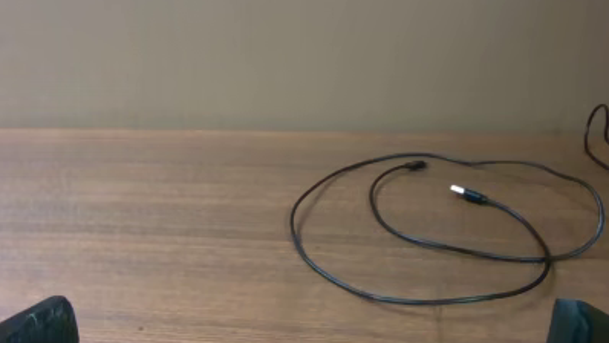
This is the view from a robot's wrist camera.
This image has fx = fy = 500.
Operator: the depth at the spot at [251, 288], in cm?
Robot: 38.2 centimetres
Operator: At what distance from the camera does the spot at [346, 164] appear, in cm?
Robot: 55.0 centimetres
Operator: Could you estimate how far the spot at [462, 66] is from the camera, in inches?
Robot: 23.2 inches
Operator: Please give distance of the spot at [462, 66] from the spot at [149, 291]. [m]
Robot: 0.431 metres
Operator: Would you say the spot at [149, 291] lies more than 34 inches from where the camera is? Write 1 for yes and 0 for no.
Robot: 0
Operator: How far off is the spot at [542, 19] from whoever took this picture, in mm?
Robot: 553 millimetres
